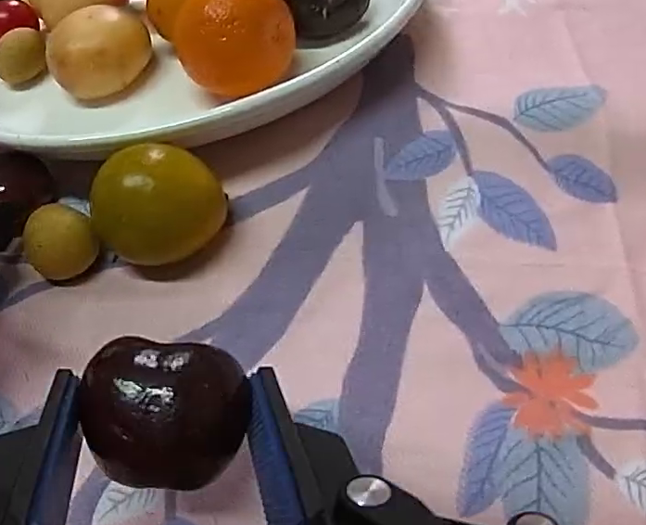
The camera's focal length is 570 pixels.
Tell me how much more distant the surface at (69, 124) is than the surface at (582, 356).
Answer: 6.5 cm
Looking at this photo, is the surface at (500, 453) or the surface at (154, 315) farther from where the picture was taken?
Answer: the surface at (154, 315)
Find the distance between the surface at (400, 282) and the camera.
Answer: 17.3 cm
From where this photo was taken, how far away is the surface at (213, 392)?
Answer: 11.2 cm
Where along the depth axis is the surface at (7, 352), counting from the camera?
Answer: 16.5 cm
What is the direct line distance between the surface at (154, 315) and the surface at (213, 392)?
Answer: 6.8 cm
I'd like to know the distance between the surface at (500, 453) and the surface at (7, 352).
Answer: 15.4 cm
